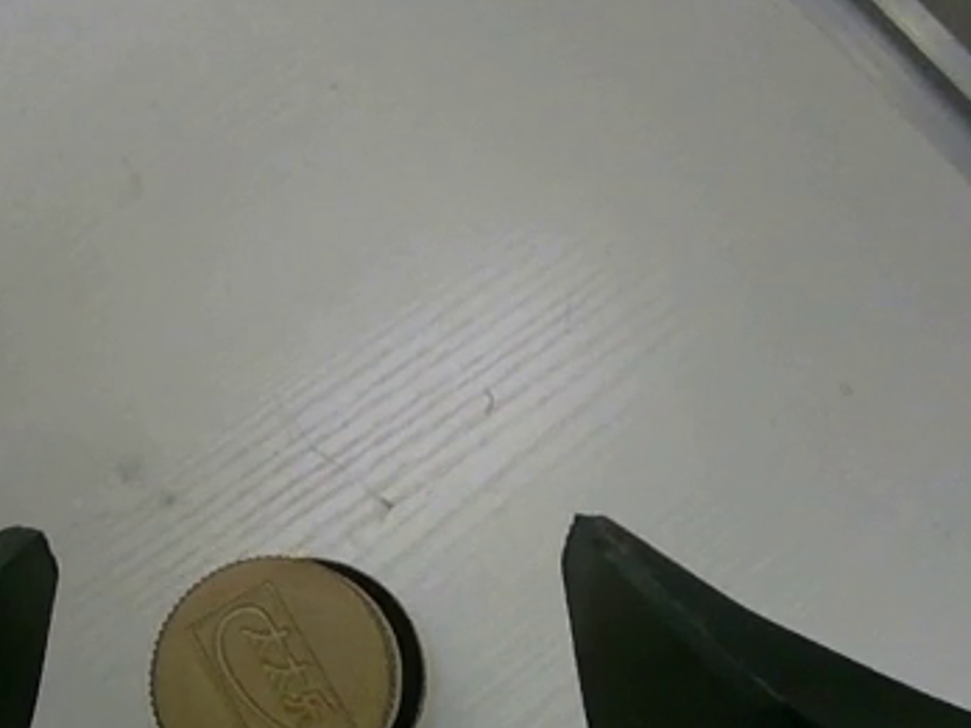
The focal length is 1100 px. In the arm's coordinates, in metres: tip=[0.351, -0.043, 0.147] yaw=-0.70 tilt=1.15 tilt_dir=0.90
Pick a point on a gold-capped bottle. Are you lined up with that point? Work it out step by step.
Gold-capped bottle: at (277, 684)
Going straight down, the gripper lands at: (364, 625)
Offset right in the picture ≈ -0.002 m
Offset up in the picture ≈ -0.018 m
Picture right, in the arm's axes = (cos(yaw), sin(yaw)) = (cos(-0.70), sin(-0.70)) = (0.765, -0.644)
Picture up, in the arm's axes = (-sin(yaw), cos(yaw)) = (0.644, 0.765)
Move = offset right × picture right + offset up × picture up = -0.002 × (0.765, -0.644) + (-0.018) × (0.644, 0.765) = (-0.013, -0.012) m
New position = tip + move = (0.351, -0.043) + (-0.013, -0.012) = (0.338, -0.055) m
Length of the move = √((-0.013)² + (-0.012)²) = 0.018 m
Lined up (within 0.02 m)? 0.018 < 0.02, so yes
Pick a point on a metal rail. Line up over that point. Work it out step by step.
Metal rail: at (897, 34)
Going straight down, the gripper lands at: (364, 625)
Offset right in the picture ≈ 0.154 m
Offset up in the picture ≈ 0.162 m
Picture right, in the arm's axes = (cos(yaw), sin(yaw)) = (cos(-0.70), sin(-0.70)) = (0.765, -0.644)
Picture up, in the arm's axes = (-sin(yaw), cos(yaw)) = (0.644, 0.765)
Move = offset right × picture right + offset up × picture up = 0.154 × (0.765, -0.644) + 0.162 × (0.644, 0.765) = (0.222, 0.025) m
New position = tip + move = (0.351, -0.043) + (0.222, 0.025) = (0.573, -0.018) m
Length of the move = √(0.222² + 0.025²) = 0.223 m
Lined up before moving (within 0.02 m)? 0.223 ≥ 0.02, so no
